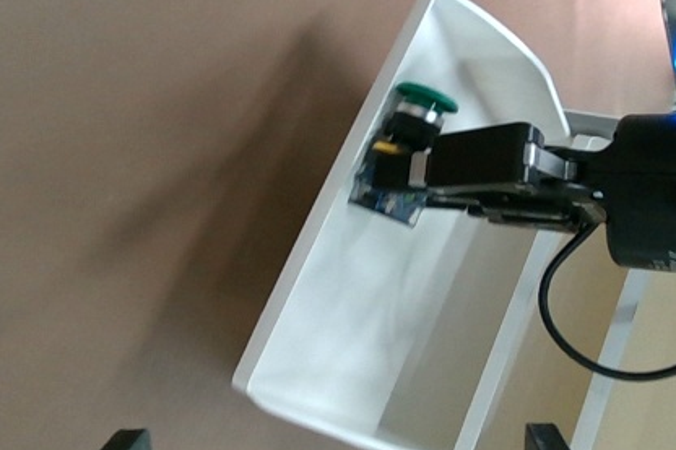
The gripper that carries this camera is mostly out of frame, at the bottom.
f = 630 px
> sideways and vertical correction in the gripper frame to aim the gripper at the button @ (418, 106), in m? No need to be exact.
Right: 0.03m, then up: 0.10m.
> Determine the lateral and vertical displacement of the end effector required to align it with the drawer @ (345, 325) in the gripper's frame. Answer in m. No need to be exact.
Left: 0.01m, then down: 0.04m.
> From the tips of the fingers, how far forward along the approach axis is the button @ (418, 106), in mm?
194mm.
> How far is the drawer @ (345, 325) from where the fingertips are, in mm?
232mm.
